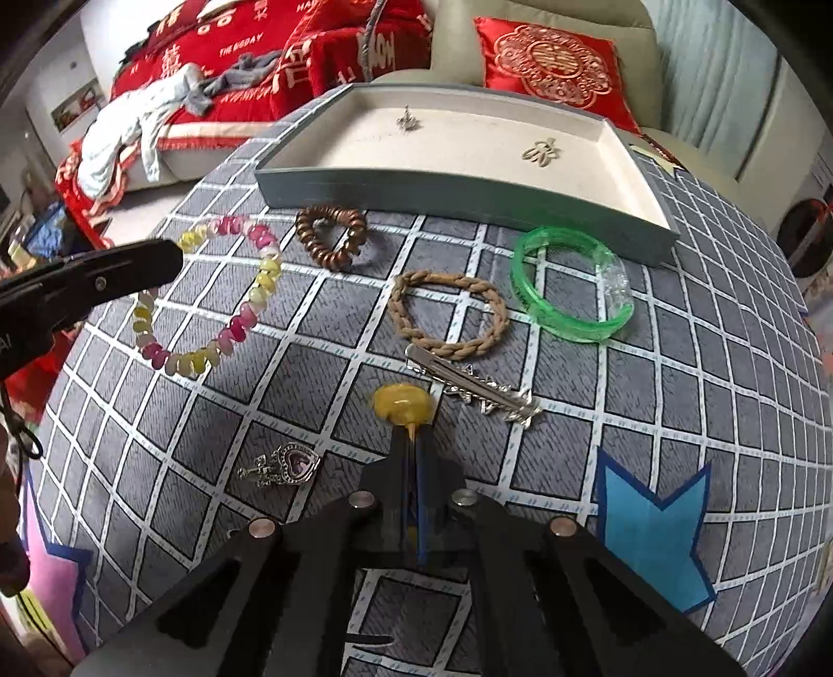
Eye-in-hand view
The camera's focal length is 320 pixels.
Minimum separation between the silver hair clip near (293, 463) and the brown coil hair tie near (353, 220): 91mm
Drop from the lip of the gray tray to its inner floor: 31mm
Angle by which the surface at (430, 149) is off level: 0°
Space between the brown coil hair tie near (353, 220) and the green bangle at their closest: 76mm
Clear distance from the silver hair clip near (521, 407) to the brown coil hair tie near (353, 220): 55mm
